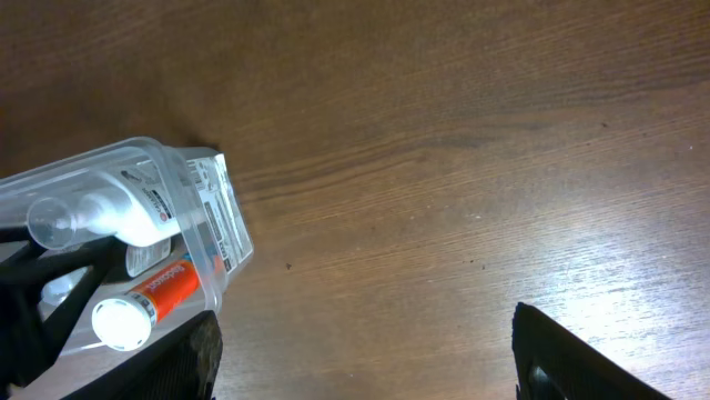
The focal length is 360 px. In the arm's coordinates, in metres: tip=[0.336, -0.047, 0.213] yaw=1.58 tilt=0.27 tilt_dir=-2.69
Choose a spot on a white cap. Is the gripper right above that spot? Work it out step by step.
White cap: pixel (122, 323)
Where the gripper would land: (383, 193)
Gap right in the picture ~ -0.139 m
Gap up in the picture ~ -0.055 m
Picture right, in the arm's axes = (cos(yaw), sin(yaw)) = (cos(1.58), sin(1.58)) = (-0.009, 1.000)
Picture up, in the arm's axes = (-sin(yaw), cos(yaw)) = (-1.000, -0.009)
Move = gap right * picture right + gap up * picture up = -0.139 * (-0.009, 1.000) + (-0.055) * (-1.000, -0.009) = (0.056, -0.139) m
Target = tip + move = (0.336, -0.047) + (0.056, -0.139) = (0.392, -0.186) m
Distance to move = sqrt(0.056**2 + (-0.139)**2) = 0.150 m
Lined up (within 0.02 m)? 0.150 >= 0.02, so no
